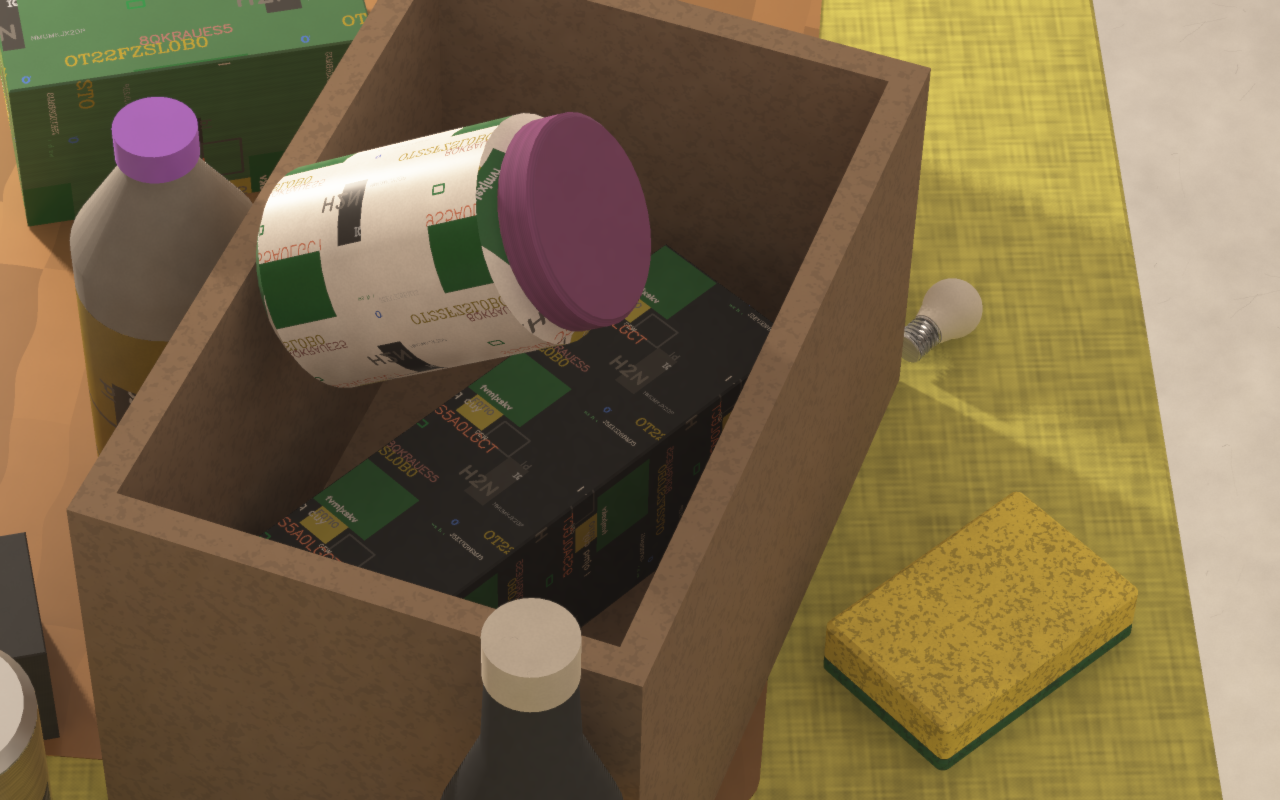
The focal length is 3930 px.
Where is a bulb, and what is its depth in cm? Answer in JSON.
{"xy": [942, 317], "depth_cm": 154.7}
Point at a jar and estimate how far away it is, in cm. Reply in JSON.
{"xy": [453, 248], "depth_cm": 129.8}
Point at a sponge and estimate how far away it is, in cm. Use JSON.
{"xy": [979, 629], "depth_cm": 143.6}
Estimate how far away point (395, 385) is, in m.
1.540
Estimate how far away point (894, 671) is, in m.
1.422
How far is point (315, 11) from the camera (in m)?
1.571
